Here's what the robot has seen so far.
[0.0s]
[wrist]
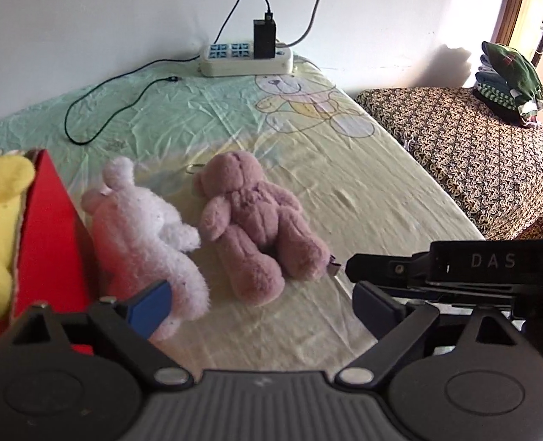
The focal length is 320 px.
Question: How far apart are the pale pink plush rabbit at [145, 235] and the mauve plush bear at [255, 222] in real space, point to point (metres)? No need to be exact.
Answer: approx. 0.09 m

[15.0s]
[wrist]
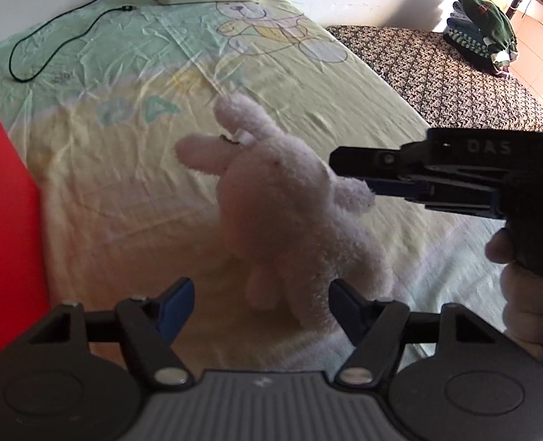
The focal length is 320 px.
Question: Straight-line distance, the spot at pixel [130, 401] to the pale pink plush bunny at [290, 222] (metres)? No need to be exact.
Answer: approx. 0.12 m

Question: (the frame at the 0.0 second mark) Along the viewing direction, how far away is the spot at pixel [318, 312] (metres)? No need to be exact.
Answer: approx. 0.25 m

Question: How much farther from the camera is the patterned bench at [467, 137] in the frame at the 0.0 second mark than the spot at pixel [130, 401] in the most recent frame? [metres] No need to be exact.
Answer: 0.62 m

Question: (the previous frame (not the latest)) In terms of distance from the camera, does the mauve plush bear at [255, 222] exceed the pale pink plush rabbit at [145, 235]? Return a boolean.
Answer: true

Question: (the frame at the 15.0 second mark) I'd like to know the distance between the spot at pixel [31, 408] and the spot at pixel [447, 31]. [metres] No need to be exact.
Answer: approx. 1.17 m

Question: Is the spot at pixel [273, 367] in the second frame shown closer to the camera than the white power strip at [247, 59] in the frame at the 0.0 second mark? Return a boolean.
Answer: true

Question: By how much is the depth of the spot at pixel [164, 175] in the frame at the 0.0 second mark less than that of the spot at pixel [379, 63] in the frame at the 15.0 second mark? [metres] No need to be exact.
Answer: 0.26 m

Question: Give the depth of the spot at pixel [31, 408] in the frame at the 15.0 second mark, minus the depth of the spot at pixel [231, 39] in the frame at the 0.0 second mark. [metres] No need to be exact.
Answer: -0.53 m

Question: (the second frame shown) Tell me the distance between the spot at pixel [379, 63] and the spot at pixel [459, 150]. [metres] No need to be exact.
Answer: approx. 0.61 m

